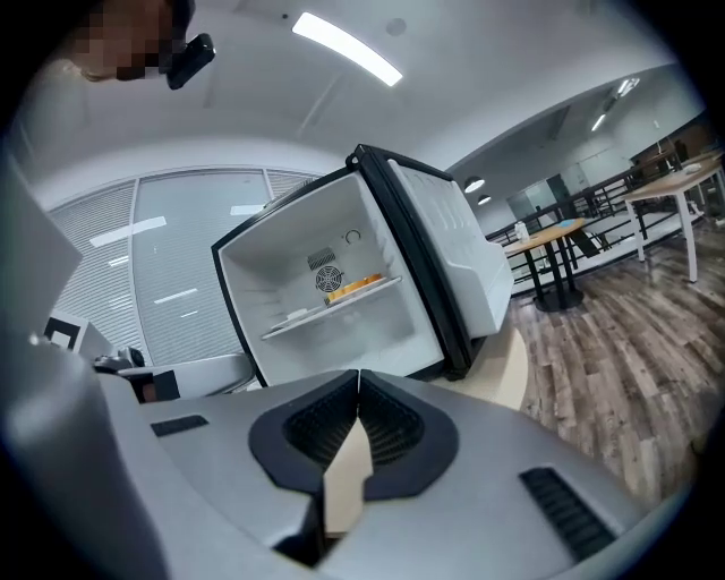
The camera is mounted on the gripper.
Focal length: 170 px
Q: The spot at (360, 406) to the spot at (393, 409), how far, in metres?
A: about 0.037 metres
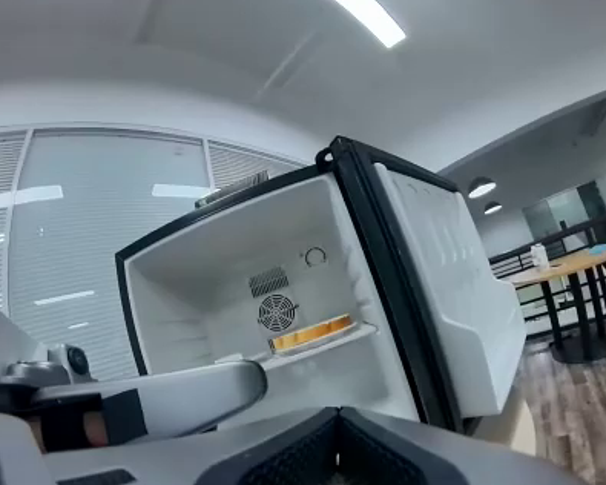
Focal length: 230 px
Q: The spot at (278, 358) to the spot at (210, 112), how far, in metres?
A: about 2.107 metres
